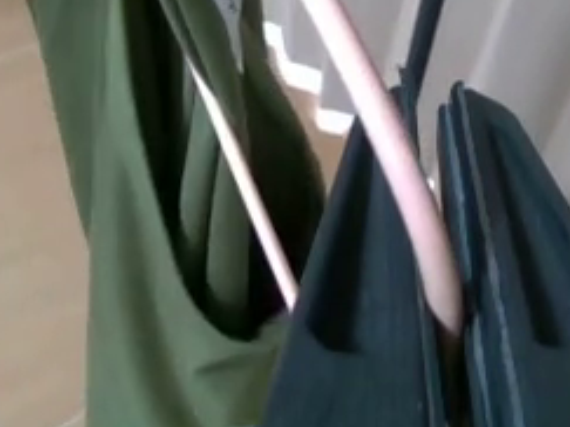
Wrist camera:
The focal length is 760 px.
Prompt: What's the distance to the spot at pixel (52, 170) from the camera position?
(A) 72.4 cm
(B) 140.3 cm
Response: B

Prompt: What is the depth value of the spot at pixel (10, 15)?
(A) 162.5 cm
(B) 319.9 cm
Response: A

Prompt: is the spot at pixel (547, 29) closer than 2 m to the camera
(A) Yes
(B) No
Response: A

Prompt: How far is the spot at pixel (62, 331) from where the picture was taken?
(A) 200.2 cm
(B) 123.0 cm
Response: B

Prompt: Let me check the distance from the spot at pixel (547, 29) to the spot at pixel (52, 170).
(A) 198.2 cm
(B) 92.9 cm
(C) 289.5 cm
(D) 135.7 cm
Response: B

